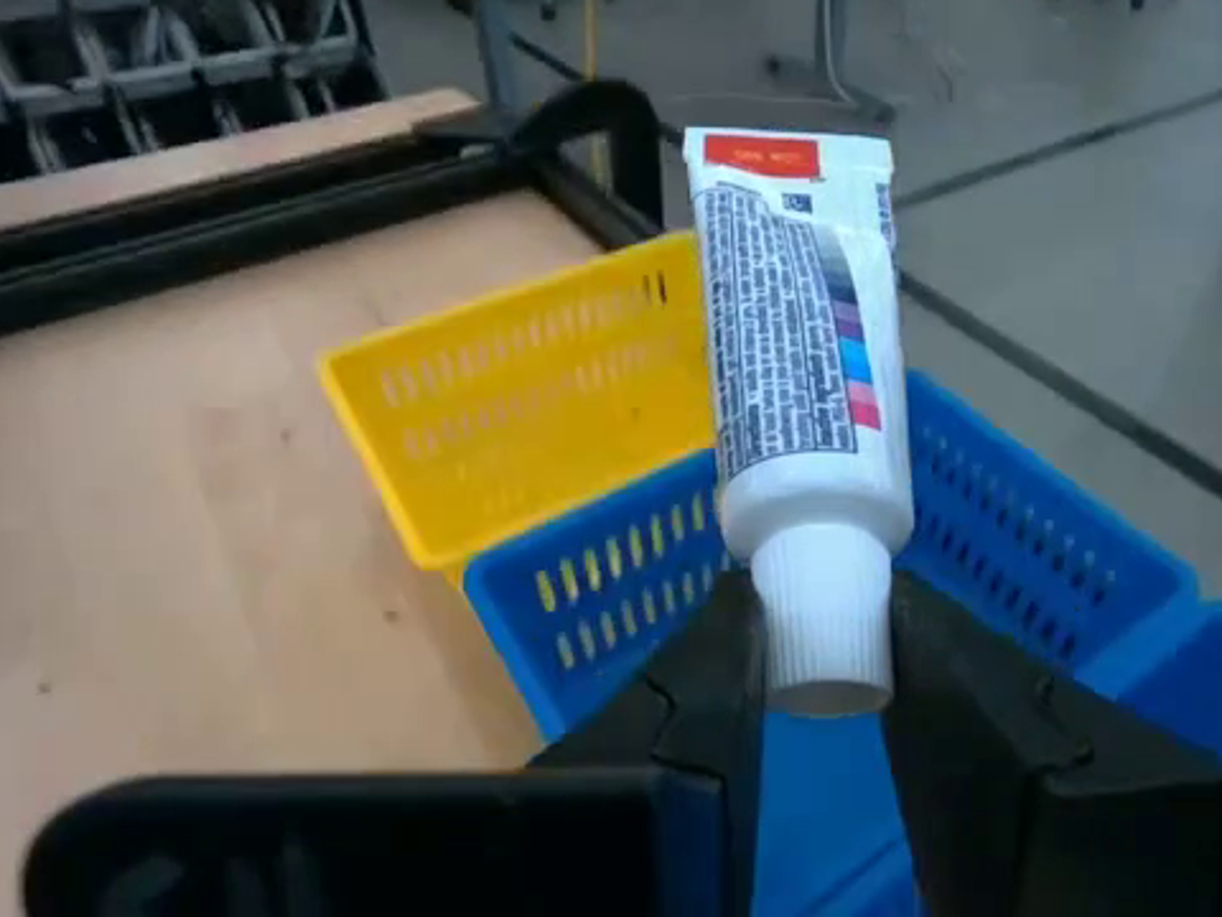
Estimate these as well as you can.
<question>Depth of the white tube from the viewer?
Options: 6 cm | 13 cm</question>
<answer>13 cm</answer>
